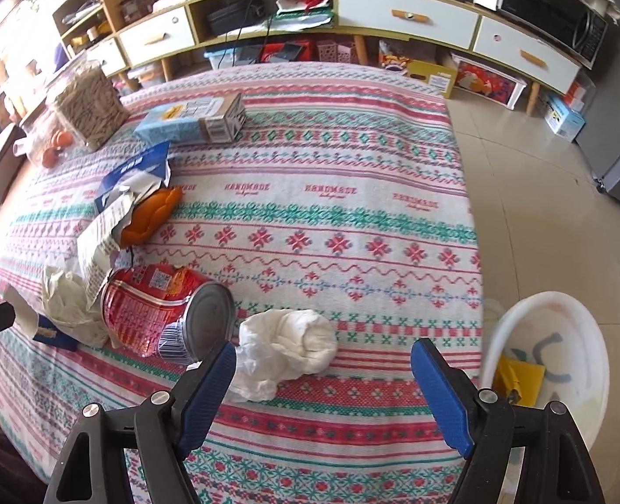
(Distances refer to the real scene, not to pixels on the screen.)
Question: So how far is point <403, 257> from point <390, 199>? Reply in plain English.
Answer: Somewhere around 0.051m.

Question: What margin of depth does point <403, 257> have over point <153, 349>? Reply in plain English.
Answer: Looks like 0.057m.

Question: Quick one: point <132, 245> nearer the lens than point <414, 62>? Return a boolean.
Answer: true

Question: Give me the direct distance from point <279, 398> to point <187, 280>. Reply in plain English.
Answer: Straight line: 0.092m.

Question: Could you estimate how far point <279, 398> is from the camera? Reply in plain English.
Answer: Depth: 0.147m.

